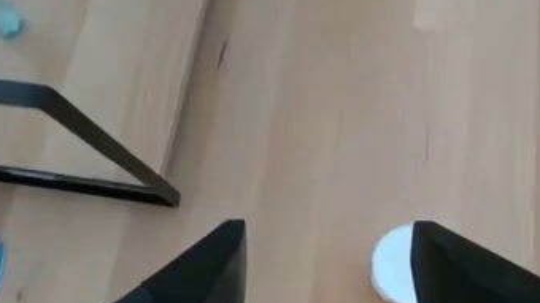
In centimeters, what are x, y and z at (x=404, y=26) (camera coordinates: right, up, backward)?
(10.6, 9.8, -40.0)

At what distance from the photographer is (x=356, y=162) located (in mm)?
366

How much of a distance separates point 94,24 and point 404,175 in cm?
25.2

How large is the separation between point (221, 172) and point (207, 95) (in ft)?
0.21

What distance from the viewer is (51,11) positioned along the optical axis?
0.39 m

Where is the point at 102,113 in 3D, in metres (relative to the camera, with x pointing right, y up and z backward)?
(-0.116, 0.026, -0.357)

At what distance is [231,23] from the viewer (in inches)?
16.58

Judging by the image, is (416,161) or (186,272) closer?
(186,272)

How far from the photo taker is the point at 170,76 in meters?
0.36

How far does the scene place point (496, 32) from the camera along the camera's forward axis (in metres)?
0.39

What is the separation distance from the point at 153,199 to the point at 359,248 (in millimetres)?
149

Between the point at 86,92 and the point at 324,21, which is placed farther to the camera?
the point at 324,21

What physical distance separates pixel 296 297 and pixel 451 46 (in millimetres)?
221

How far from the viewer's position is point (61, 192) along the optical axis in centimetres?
38.9

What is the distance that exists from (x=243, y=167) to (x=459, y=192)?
15.4 centimetres

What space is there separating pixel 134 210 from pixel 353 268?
0.536ft

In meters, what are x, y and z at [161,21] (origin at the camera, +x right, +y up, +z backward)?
(-0.079, 0.095, -0.376)

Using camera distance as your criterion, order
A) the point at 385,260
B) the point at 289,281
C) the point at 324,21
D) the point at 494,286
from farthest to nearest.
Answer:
the point at 324,21 > the point at 289,281 > the point at 385,260 > the point at 494,286

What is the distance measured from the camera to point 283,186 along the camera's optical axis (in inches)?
14.45

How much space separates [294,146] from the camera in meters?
0.38

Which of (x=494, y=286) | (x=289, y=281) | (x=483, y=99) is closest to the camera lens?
(x=494, y=286)

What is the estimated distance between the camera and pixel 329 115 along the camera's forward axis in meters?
0.38

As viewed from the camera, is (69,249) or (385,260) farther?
(69,249)
